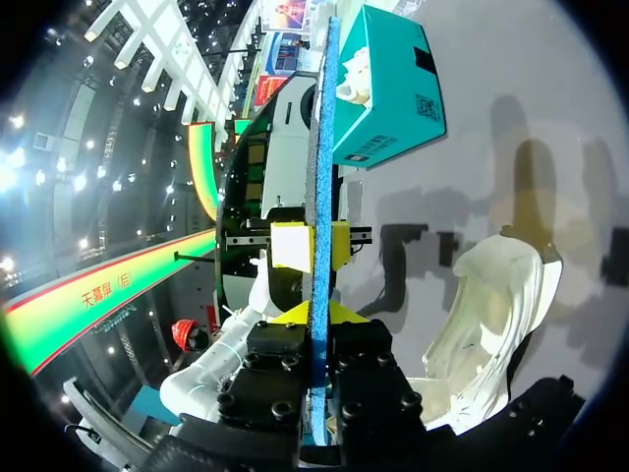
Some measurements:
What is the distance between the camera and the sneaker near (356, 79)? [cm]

41.3 centimeters

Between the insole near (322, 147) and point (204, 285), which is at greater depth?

Point (204, 285)

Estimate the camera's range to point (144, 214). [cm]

465.4 centimeters

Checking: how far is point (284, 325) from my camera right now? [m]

0.086 meters

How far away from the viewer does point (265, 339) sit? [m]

0.074 meters

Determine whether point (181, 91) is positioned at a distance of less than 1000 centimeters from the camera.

Yep

